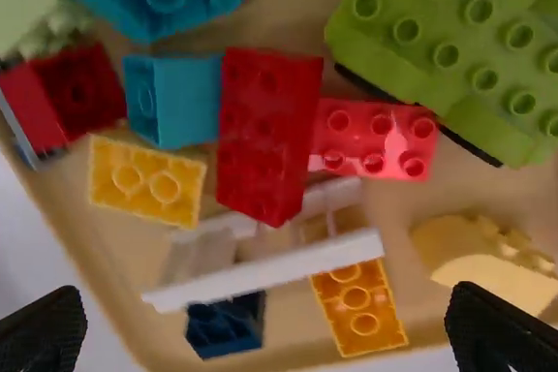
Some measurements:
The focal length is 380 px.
Question: how long the yellow brick at 145,180 is? Measure in centimeters.
Answer: 4.7 centimetres

Question: What is the true 3D distance from the yellow brick at 145,180 to the small orange brick at 360,308? Measure in centimeters.
Answer: 10.9 centimetres

Question: Based on this photo, what's the distance between the glossy red brick at 268,136 and the dark navy block at 226,325? Measure in centimeters.
Answer: 8.5 centimetres

Question: From the camera's point of view, is the small orange brick at 360,308 or the glossy red brick at 268,136 farther away?
Answer: The small orange brick

Question: Not the pixel distance, the real one: how far is the pinkish-red studded brick at 373,138 from the pale-yellow curved block at 489,263? Measure in centimeters.
Answer: 6.8 centimetres

